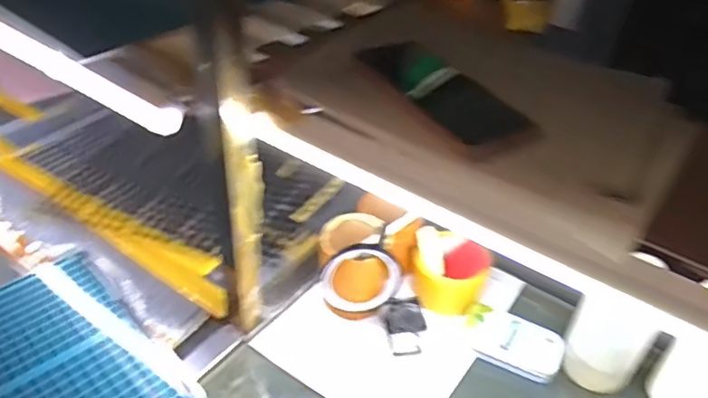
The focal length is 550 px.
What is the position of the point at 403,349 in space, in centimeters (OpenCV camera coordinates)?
(5.8, 17.8, 65.2)

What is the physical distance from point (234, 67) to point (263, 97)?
0.041 metres

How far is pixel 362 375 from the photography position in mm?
628

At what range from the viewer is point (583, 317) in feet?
1.995

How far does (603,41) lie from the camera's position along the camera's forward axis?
1339 mm

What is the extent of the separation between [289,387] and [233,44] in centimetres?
37.5

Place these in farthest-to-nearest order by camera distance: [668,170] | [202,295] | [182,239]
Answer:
[182,239], [202,295], [668,170]

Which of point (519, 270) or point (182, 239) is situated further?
point (182, 239)

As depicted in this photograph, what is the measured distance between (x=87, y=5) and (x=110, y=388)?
0.681 meters

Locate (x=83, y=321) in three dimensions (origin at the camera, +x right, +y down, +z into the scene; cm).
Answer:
(-32.4, 14.7, 66.3)

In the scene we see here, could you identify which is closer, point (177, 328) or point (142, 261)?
point (177, 328)

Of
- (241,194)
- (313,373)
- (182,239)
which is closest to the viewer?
(241,194)

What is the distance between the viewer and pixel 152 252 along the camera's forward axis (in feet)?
2.468

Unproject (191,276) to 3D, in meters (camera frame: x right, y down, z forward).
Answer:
(-0.211, 0.101, 0.719)

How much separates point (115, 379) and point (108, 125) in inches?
21.88

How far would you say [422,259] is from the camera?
701mm

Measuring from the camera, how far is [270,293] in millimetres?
719

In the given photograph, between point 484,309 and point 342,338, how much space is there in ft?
0.587

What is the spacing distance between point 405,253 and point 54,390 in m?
0.424

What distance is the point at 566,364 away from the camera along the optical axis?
628 mm

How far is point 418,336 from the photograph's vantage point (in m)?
0.664

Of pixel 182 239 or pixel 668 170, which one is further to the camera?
pixel 182 239

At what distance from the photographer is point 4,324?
646 millimetres
